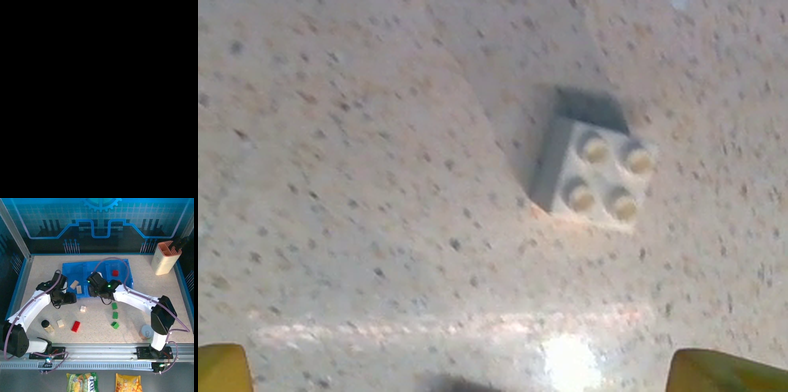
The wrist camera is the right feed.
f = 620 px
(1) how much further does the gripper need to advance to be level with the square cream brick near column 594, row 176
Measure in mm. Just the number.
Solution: 108
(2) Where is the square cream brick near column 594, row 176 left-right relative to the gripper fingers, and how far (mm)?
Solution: 44 right
